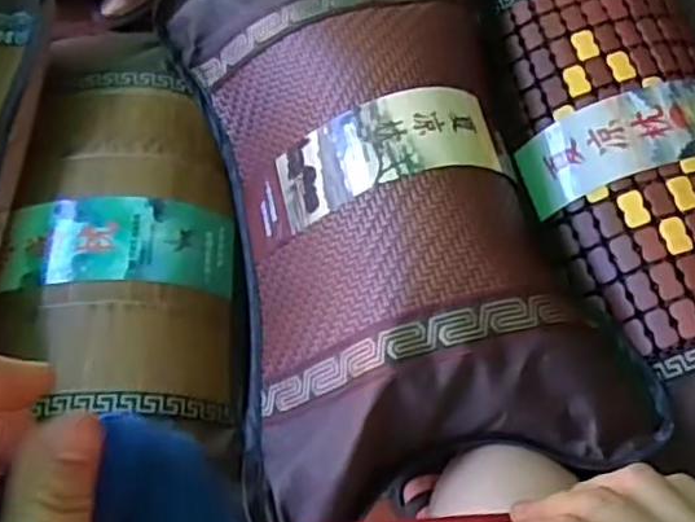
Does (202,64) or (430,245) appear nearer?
(430,245)

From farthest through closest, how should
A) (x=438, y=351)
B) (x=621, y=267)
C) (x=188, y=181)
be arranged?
(x=188, y=181) > (x=621, y=267) > (x=438, y=351)

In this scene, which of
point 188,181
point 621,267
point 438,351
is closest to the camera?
point 438,351

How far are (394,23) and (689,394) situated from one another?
34.9 cm

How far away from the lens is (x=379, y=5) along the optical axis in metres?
0.613

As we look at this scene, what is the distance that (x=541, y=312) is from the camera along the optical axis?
505 millimetres

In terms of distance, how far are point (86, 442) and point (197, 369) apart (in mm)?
344

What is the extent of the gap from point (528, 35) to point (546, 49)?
2.5cm

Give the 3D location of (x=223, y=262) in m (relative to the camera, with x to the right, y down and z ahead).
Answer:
(-0.096, 0.001, 0.615)

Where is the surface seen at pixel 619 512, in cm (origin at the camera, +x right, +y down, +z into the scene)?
(9.7, 8.9, 27.3)

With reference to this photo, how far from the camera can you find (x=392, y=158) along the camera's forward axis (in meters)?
0.546

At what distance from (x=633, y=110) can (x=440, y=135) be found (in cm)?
16.5

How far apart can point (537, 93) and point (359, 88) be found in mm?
158

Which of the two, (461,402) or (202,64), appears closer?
(461,402)

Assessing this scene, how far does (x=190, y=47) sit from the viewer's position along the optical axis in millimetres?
678

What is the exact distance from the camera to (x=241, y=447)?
0.550m

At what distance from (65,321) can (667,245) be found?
0.428 metres

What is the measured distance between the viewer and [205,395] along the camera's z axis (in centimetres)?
55.8

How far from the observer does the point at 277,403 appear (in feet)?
1.812

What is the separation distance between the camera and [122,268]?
57.6 cm

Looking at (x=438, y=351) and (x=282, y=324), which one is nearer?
(x=438, y=351)

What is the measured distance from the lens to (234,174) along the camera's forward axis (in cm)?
64.8

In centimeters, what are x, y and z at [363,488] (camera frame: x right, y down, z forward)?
(1.1, 14.9, 51.6)
